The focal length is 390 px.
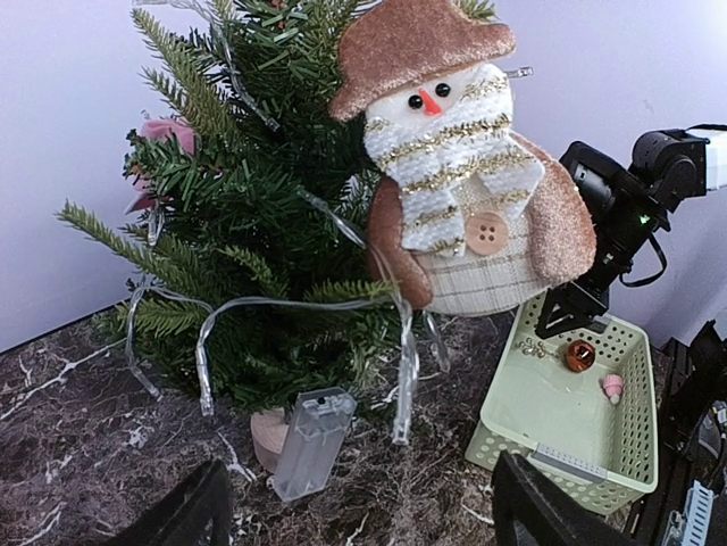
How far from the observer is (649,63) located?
473 millimetres

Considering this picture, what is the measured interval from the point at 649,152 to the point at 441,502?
16.12 inches

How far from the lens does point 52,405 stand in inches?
14.16

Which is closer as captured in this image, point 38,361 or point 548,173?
point 548,173

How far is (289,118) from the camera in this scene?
0.17 m

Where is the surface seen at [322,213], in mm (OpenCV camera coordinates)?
(-14, -28, 174)

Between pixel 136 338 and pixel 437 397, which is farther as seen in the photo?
pixel 437 397

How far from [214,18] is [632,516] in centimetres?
59.2

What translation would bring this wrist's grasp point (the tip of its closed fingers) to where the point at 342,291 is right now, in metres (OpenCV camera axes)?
(-0.006, -0.048, 0.043)

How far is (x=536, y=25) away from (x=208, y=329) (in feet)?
2.62

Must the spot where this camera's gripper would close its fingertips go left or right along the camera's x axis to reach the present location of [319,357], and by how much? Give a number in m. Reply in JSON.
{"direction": "left", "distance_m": 0.020}

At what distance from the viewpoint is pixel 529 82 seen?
659 mm

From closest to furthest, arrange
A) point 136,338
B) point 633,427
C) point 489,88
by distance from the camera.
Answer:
point 489,88 → point 136,338 → point 633,427

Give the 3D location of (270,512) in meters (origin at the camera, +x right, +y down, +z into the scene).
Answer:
(-0.078, 0.224, 0.316)

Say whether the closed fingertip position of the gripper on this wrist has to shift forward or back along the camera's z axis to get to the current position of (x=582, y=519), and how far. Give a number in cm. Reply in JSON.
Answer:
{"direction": "back", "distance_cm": 3.6}

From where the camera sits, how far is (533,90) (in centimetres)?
66.0

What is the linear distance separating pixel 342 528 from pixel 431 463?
12.1 cm

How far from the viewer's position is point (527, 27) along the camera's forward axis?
0.61 meters

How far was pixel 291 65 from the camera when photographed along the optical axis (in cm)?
14.8

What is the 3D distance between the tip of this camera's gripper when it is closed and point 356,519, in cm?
28.9

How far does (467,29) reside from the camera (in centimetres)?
10.0

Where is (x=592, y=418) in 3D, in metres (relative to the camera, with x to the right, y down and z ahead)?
(0.320, 0.191, 0.430)

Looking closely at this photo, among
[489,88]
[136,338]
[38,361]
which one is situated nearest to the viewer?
[489,88]

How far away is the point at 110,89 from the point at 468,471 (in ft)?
2.12

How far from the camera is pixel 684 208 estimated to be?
516 mm

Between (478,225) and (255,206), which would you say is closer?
(478,225)

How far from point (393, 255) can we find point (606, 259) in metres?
0.33
